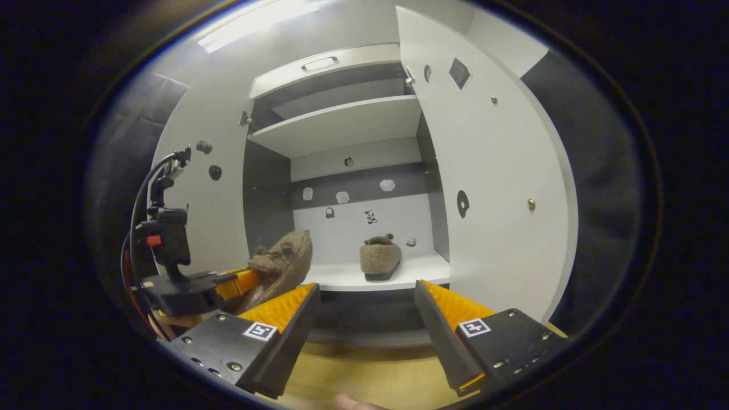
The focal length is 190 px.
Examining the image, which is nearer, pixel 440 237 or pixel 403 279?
pixel 403 279

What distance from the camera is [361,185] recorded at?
24.66 inches

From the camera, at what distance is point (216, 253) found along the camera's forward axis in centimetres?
28.4

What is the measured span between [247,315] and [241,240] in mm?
372

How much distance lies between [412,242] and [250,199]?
0.53 metres

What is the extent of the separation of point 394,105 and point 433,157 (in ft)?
0.59

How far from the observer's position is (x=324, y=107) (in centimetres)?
57.7

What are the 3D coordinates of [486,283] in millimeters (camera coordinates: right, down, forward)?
(141, 98, 163)

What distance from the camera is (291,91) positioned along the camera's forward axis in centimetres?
43.0

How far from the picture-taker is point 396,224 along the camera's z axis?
606 millimetres

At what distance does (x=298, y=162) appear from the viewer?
670 millimetres

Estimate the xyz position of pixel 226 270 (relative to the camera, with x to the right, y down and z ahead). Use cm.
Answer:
(-30.9, 15.3, 30.0)

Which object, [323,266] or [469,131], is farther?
[323,266]

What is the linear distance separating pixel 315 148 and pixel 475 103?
582 mm

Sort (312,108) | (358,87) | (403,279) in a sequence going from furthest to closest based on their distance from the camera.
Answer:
(312,108), (358,87), (403,279)

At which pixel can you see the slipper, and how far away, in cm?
(282,265), 23.9 cm

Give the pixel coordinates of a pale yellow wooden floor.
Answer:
(364, 370)

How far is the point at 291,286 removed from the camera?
23.7 centimetres

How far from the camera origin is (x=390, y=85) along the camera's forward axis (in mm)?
470

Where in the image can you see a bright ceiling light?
[256, 20]
